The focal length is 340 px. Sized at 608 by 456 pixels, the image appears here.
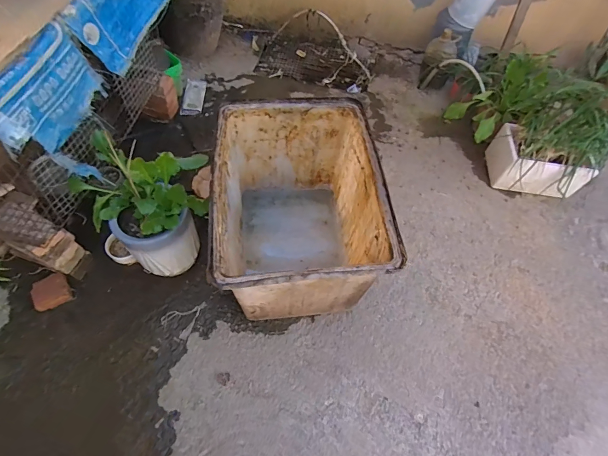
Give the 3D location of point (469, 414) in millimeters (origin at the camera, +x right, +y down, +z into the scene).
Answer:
(570, 643, 1164)

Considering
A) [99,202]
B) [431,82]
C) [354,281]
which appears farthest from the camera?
[431,82]

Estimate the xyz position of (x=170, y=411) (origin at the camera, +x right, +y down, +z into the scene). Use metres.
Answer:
(-0.440, 0.605, 1.114)

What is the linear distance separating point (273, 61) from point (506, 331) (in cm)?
194.7

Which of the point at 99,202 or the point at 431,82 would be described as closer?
the point at 99,202

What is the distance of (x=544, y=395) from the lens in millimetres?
1197

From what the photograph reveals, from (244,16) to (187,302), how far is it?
6.000 ft

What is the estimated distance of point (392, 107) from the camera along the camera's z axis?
196.8 centimetres

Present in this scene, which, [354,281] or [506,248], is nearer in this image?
[354,281]

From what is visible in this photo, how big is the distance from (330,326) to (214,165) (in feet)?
2.404

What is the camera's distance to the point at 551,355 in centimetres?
126.8

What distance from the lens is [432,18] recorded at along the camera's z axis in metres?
1.980

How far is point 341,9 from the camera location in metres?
2.037

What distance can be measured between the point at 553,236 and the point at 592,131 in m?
0.458

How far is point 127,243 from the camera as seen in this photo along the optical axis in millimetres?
1157

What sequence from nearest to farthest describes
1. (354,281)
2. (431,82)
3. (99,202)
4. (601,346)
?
(354,281), (99,202), (601,346), (431,82)

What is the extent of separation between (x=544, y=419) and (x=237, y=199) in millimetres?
1327

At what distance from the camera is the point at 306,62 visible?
2.155m

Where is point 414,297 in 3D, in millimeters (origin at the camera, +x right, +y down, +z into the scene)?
(448, 282, 1372)

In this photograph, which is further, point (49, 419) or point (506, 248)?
point (506, 248)

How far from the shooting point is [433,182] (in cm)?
166.5

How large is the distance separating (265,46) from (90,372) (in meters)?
2.027

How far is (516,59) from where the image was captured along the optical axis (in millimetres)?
1534
